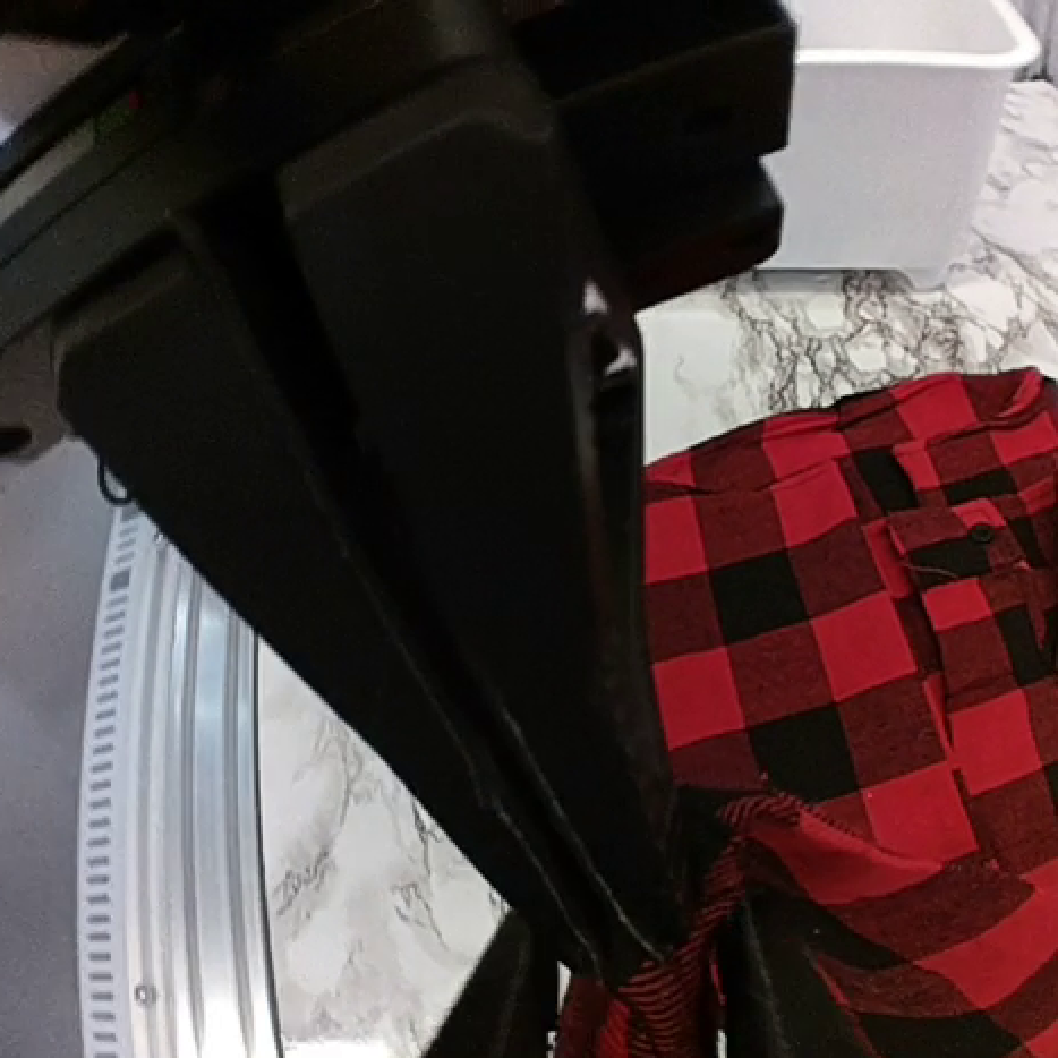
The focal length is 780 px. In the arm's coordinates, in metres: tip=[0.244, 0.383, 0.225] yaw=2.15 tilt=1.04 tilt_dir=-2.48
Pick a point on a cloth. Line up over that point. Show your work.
Cloth: pixel (966, 735)
Spot straight below the gripper: (626, 933)
Offset right in the image ≈ 0.112 m
Offset up in the image ≈ 0.084 m
Image right, in the arm's axes = (cos(yaw), sin(yaw)) = (cos(2.15), sin(2.15)) = (-0.547, 0.837)
Image up, in the arm's axes = (-sin(yaw), cos(yaw)) = (-0.837, -0.547)
Move = offset right × image right + offset up × image up = 0.112 × (-0.547, 0.837) + 0.084 × (-0.837, -0.547) = (-0.132, 0.048) m
Target = tip + move = (0.244, 0.383) + (-0.132, 0.048) = (0.112, 0.431) m
Distance to move = √((-0.132)² + 0.048²) = 0.140 m
Lined up already (within 0.02 m)? 0.140 ≥ 0.02, so no
